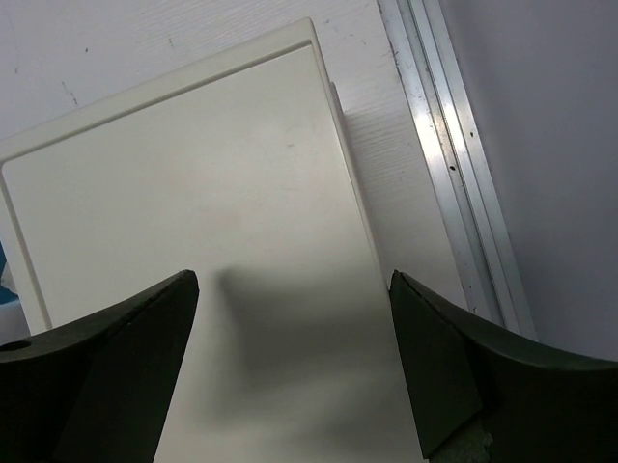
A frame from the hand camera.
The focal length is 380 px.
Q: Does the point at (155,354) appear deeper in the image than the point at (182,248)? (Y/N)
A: N
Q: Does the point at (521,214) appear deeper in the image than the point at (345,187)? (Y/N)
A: Y
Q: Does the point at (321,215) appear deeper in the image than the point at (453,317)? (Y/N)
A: Y
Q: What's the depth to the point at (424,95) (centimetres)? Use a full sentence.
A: The camera sees the point at (424,95) at a depth of 31.1 cm.
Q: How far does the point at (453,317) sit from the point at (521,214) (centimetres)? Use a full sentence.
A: The straight-line distance between the point at (521,214) and the point at (453,317) is 24.3 cm.
